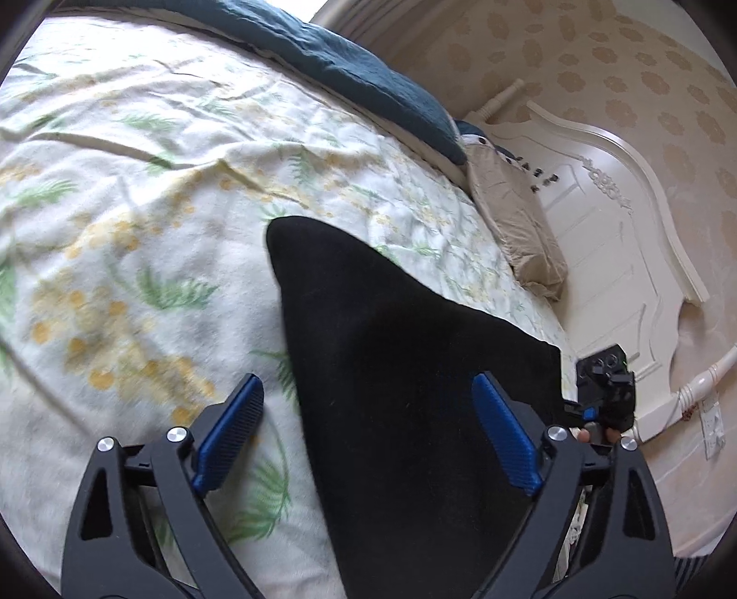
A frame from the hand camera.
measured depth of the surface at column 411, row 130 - 61.7 cm.
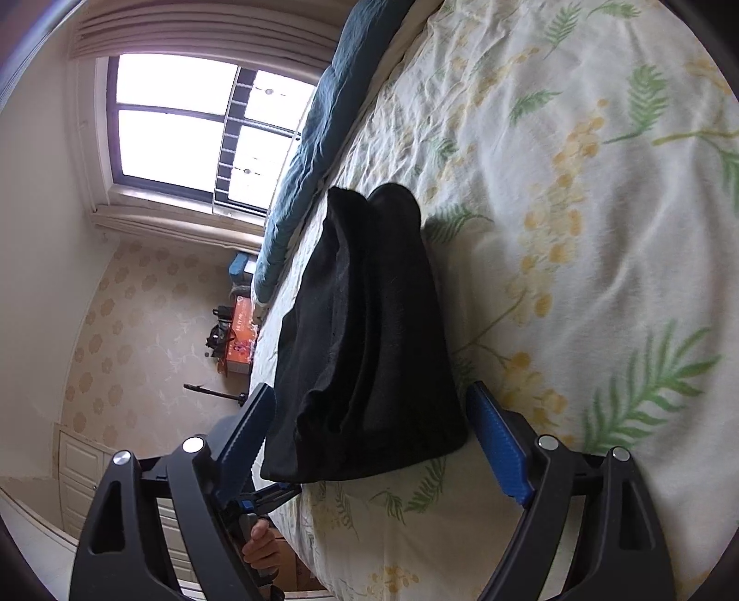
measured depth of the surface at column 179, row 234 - 189.2 cm.
